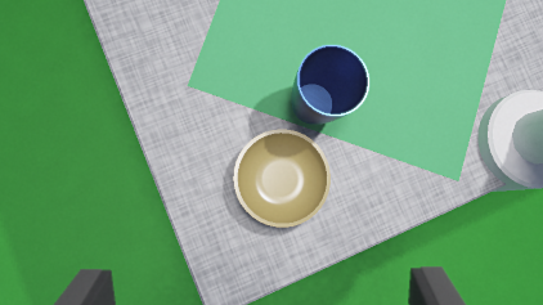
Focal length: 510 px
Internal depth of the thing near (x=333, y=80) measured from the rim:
0.083 m
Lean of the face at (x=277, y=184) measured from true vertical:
90 deg
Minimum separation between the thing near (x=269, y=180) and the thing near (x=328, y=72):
0.011 m
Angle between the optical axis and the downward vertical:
9 deg
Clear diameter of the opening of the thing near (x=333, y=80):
0.052 m
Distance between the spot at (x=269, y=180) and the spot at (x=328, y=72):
0.105 m
